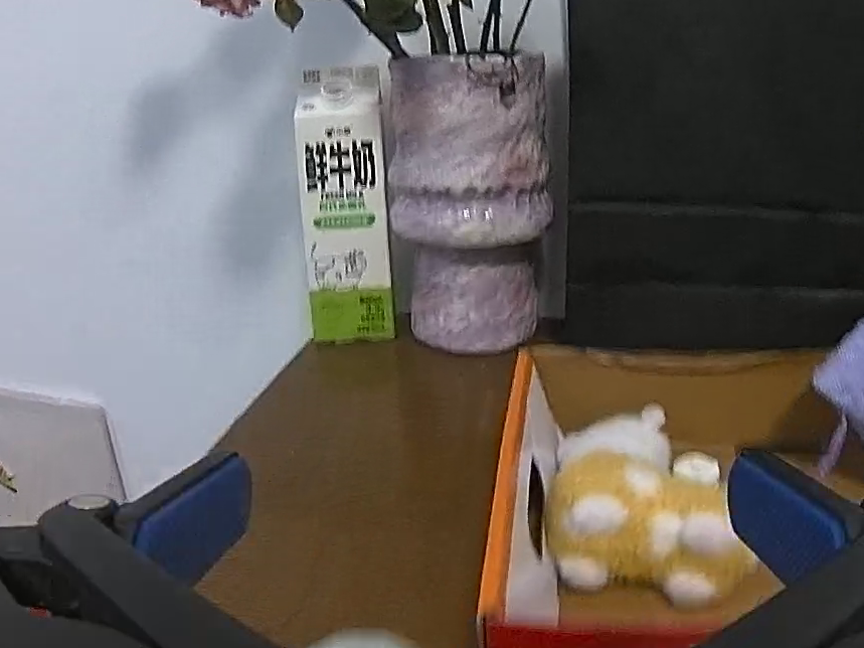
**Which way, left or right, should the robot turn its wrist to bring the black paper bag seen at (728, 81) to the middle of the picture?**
right

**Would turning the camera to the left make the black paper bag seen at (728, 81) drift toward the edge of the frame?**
yes

